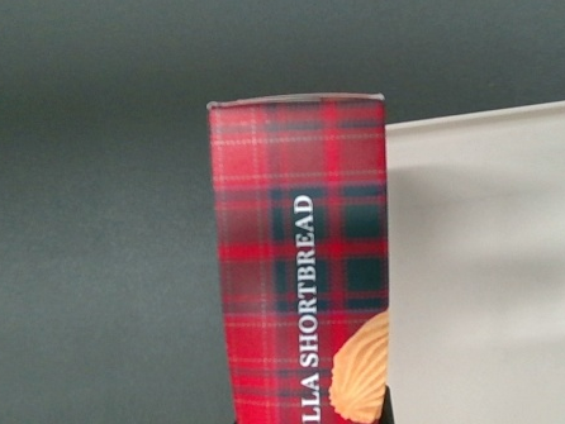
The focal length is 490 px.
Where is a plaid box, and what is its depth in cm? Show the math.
Pixel: (304, 153)
Endpoints: (224, 324), (368, 318)
Span in pixels = √((368 − 224)² + (324 − 318)²) = 144 px
True span ≈ 3.3 cm
Distance = focal length × true span ÷ span in pixels = 490 × 3.3 ÷ 144 = 11.2 cm
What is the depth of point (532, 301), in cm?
28.8
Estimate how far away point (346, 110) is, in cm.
10.8
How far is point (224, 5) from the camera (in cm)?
27.9
